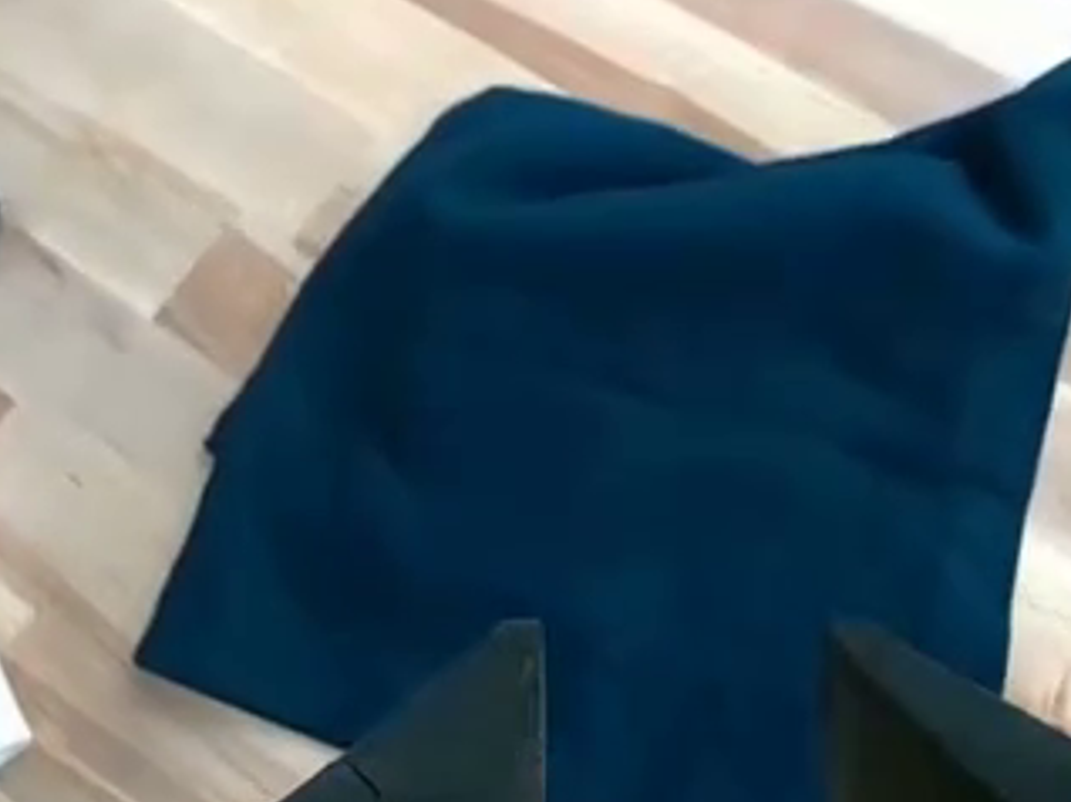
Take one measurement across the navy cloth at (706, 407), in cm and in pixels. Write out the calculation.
Real span ~ 21.5 cm
Edges: (314, 276), (1023, 513)
Apparent span = sqrt((1023 - 314)**2 + (513 - 276)**2) = 748 px
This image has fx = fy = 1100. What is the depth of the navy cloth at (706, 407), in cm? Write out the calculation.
Distance from the camera = focal length * real span / apparent span = 1100 * 21.5 / 748 = 31.6 cm
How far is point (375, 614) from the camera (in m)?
0.306
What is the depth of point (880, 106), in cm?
33.8
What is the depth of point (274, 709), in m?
0.304
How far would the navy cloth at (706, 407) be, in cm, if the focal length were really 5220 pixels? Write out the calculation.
Distance from the camera = focal length * real span / apparent span = 5220 * 21.5 / 748 = 150.0 cm
